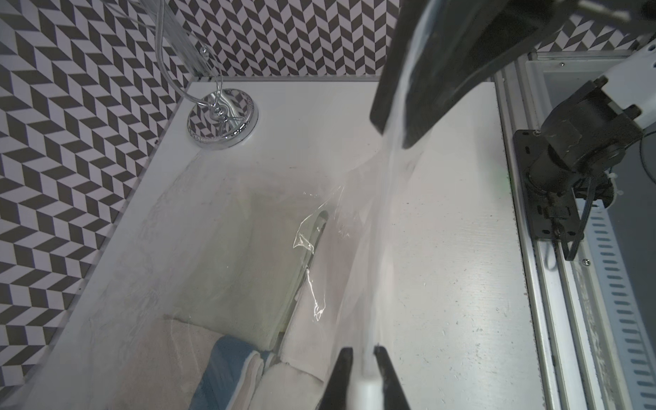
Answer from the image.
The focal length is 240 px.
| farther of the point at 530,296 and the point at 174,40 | The point at 174,40 |
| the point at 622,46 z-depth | 16 inches |
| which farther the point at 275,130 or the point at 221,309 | The point at 275,130 |
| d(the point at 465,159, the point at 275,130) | 14 inches |
